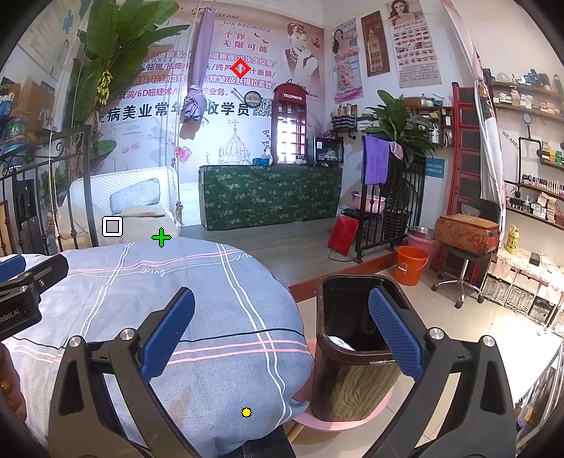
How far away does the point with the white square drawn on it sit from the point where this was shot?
Roughly 1.26 metres.
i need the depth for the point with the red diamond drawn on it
Roughly 2.35 metres.
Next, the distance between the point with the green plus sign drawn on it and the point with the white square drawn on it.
Roughly 0.46 metres.
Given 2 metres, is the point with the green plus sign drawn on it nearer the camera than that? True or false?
True.
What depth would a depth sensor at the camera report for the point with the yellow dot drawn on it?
Roughly 0.16 metres.
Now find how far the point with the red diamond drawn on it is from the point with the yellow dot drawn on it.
Roughly 3.30 metres.
